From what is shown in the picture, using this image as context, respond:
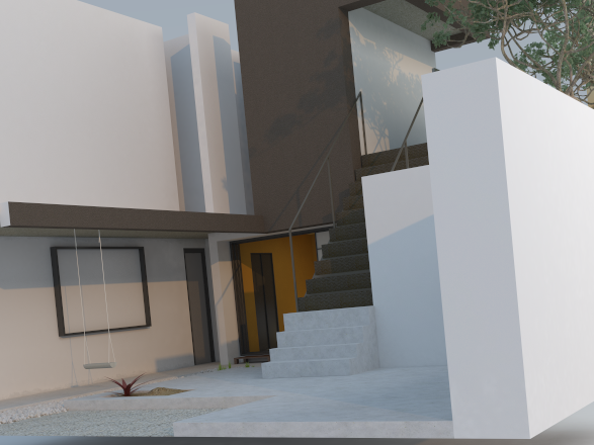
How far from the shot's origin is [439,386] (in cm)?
789

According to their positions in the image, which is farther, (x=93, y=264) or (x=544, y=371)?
(x=93, y=264)

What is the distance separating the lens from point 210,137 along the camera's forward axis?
14.9 metres

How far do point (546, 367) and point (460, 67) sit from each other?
80.0 inches

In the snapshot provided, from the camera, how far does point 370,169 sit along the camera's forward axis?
13.0m

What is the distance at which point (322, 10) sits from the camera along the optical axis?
13.5 metres

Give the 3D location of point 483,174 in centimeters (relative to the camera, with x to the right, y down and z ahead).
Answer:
(115, -29, 576)

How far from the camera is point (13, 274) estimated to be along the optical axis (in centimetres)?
1188

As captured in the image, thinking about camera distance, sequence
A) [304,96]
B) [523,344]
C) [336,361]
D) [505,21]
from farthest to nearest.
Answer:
[304,96], [505,21], [336,361], [523,344]

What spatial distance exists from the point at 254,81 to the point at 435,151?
841cm

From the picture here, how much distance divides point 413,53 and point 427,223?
6.07 meters

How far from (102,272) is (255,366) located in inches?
107

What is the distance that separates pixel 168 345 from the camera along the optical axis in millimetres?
14521

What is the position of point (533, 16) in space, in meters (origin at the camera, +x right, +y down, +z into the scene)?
(2.81, -2.43, 11.33)

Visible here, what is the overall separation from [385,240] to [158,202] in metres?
5.47

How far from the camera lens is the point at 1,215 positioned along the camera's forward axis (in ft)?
31.2

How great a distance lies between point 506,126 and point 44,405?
6613 mm

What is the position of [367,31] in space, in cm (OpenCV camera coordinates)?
(105, -287, 1411)

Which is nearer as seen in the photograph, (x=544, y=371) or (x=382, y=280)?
(x=544, y=371)

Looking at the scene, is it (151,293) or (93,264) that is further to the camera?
(151,293)

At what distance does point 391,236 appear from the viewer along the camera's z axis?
411 inches

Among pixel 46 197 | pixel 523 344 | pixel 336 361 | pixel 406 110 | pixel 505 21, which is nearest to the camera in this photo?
pixel 523 344

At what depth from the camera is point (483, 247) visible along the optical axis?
5.74 m
